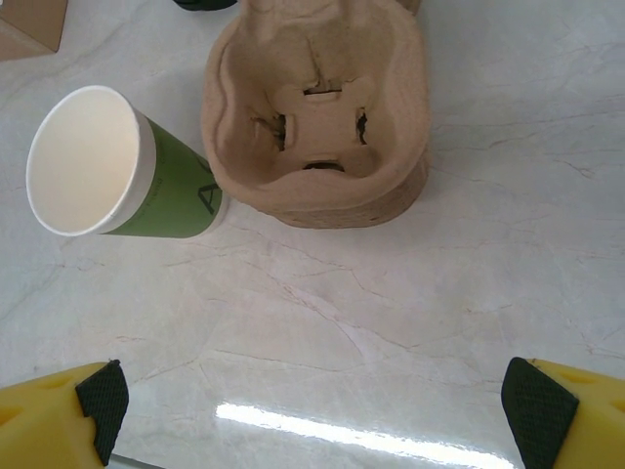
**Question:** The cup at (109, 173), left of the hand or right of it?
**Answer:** Hmm, left.

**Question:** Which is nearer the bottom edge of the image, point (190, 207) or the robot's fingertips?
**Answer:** The robot's fingertips are nearer the bottom of the image than point (190, 207).

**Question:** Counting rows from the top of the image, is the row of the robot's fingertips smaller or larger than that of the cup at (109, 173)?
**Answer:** The row number is larger for the robot's fingertips.

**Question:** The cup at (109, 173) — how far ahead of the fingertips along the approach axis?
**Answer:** Still 13.7 centimetres.

